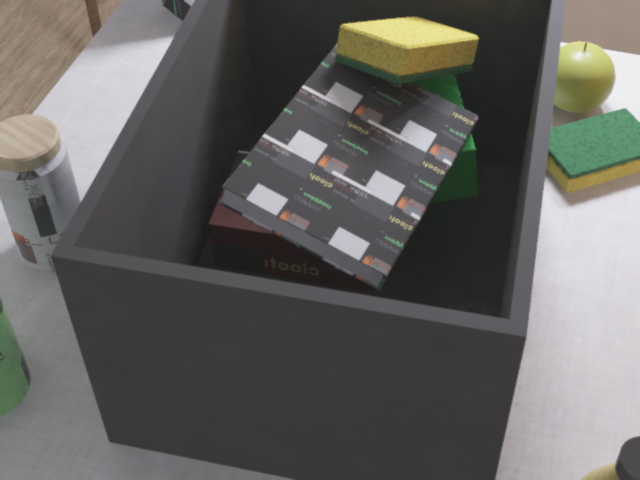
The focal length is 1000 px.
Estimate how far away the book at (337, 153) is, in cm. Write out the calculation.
Actual span ≈ 13.2 cm
Edge pixels: (276, 120), (428, 204)
Span in pixels = √((428 - 276)² + (204 - 120)²) = 174 px
Depth = focal length × actual span / span in pixels = 1000 × 13.2 / 174 = 75.9 cm
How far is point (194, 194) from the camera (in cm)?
87.6
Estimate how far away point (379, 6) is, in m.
0.904
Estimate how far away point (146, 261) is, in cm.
62.9
